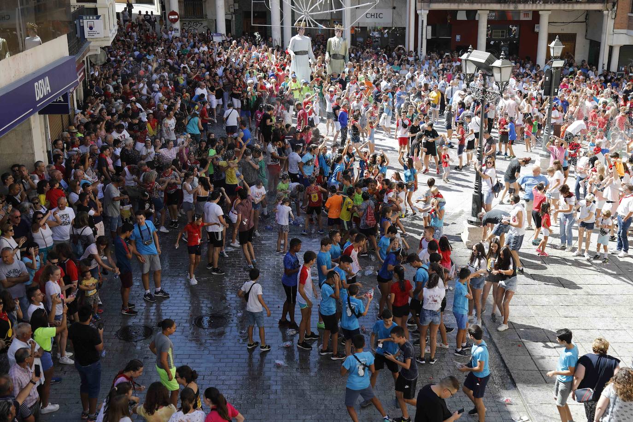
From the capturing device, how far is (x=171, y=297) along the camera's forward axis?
1205 cm

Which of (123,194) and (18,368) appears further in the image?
(123,194)

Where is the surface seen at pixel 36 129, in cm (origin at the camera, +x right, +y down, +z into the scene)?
(-608, -176, 1508)

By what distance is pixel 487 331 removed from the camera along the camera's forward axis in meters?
11.2

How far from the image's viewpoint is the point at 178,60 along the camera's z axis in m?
30.5

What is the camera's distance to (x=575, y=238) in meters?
15.3

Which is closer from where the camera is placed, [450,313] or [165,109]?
[450,313]

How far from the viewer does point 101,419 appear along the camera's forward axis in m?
6.82

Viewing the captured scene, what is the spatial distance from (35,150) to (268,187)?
19.0 feet

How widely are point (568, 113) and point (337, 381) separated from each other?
61.9 feet

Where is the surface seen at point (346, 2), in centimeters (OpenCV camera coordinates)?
(193, -1351, 4503)

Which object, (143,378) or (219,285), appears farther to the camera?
(219,285)

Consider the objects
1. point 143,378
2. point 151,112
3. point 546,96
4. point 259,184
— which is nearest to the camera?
point 143,378

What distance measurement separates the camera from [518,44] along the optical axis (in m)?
47.4

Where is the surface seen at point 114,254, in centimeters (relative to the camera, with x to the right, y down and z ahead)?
(-411, 87, 1411)

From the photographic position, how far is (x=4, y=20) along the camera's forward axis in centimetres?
1142

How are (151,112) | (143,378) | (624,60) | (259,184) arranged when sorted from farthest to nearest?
1. (624,60)
2. (151,112)
3. (259,184)
4. (143,378)

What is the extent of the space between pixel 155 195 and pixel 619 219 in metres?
9.47

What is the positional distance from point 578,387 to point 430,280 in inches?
97.6

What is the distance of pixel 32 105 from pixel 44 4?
3.33 metres

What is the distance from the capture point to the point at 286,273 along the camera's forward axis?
419 inches

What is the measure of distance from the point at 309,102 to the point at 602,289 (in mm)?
12561

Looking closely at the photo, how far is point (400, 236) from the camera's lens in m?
13.5
